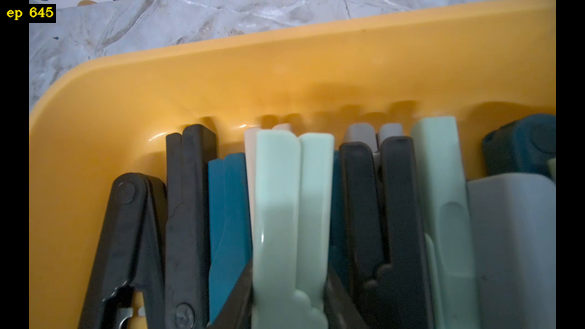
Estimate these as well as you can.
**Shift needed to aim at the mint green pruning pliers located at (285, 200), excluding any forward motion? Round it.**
0 centimeters to the left and 5 centimeters up.

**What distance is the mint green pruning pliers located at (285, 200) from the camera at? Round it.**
Roughly 7 centimeters from the viewpoint.

